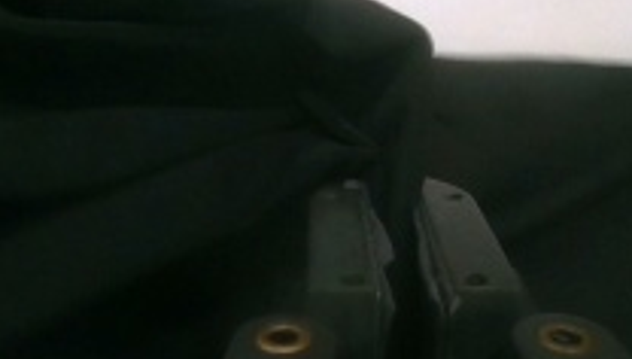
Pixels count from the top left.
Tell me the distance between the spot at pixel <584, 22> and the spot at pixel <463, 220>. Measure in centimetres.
21.5 centimetres

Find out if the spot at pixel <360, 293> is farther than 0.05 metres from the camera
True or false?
True

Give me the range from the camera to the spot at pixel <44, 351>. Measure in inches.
5.9 inches

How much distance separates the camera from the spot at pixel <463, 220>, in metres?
0.098 metres

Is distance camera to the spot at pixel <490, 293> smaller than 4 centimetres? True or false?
False

